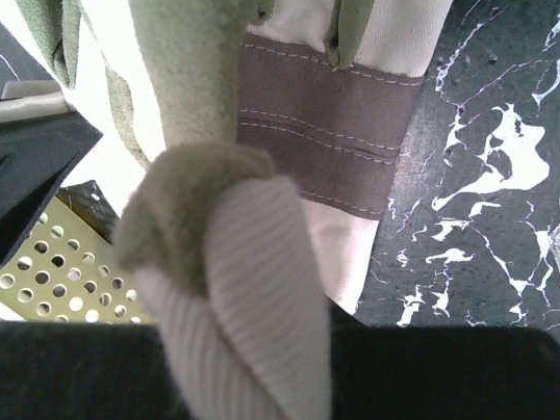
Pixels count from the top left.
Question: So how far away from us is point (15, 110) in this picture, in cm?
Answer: roughly 15.1 centimeters

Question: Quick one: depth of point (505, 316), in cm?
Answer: roughly 21.9 centimeters

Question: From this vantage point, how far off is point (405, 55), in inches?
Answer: roughly 5.6 inches

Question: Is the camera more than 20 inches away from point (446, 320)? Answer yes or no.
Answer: no

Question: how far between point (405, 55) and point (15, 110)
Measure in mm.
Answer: roughly 145 millimeters

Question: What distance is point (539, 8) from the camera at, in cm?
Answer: roughly 12.2 centimeters

